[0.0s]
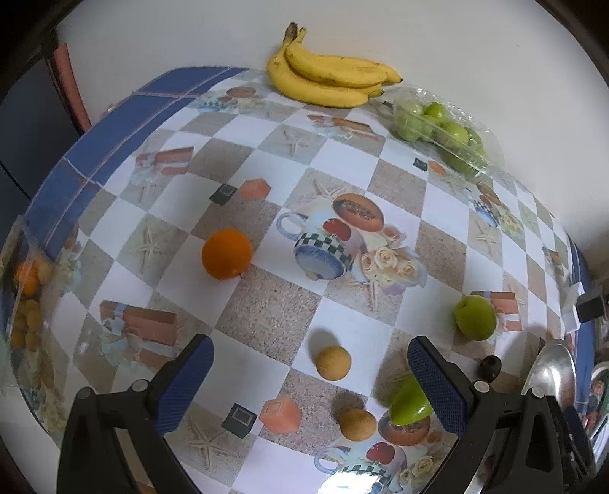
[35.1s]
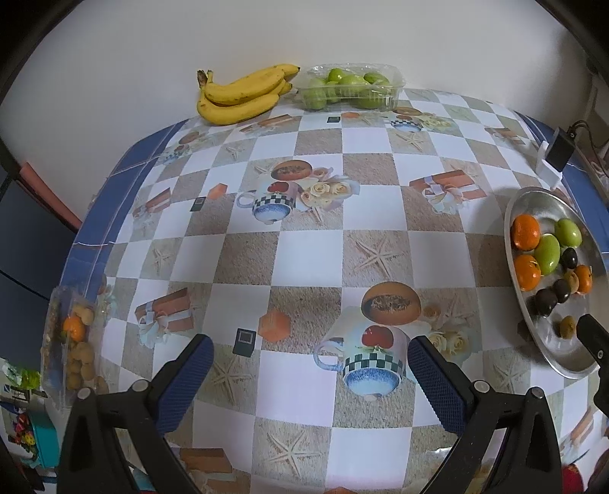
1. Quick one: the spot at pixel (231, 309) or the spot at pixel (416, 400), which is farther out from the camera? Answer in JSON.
{"value": "spot at pixel (231, 309)"}
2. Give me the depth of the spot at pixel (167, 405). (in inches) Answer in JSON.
{"value_in": 2.4}
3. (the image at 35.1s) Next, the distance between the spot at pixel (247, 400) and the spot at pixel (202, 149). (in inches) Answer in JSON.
{"value_in": 15.6}
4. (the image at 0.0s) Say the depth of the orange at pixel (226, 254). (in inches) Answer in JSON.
{"value_in": 6.1}
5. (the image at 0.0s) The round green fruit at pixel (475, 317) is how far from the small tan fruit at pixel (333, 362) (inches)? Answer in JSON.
{"value_in": 5.0}
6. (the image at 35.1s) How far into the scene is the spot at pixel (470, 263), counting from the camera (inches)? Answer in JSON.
{"value_in": 7.5}
